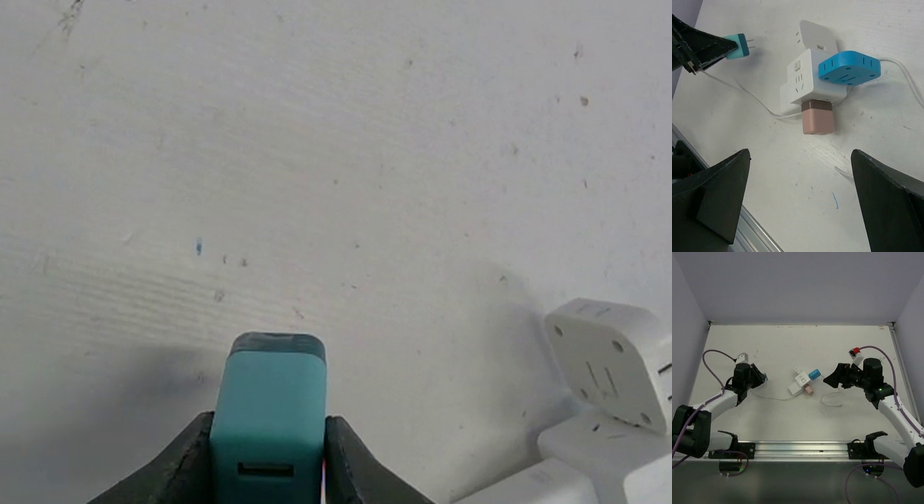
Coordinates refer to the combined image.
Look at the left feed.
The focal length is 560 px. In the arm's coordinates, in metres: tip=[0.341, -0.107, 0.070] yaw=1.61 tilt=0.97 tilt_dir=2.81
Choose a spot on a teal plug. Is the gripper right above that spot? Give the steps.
Teal plug: at (268, 423)
Spot straight below the gripper: (273, 425)
Error right in the picture ≈ -0.012 m
Error up in the picture ≈ 0.003 m
Picture right, in the arm's axes = (cos(yaw), sin(yaw)) = (cos(1.61), sin(1.61)) = (-0.039, 0.999)
Picture up, in the arm's axes = (-sin(yaw), cos(yaw)) = (-0.999, -0.039)
Move = error right × picture right + error up × picture up = -0.012 × (-0.039, 0.999) + 0.003 × (-0.999, -0.039) = (-0.003, -0.012) m
New position = tip + move = (0.341, -0.107) + (-0.003, -0.012) = (0.338, -0.119) m
Length of the move = √((-0.003)² + (-0.012)²) = 0.012 m
Lined up (within 0.02 m)? 0.012 < 0.02, so yes
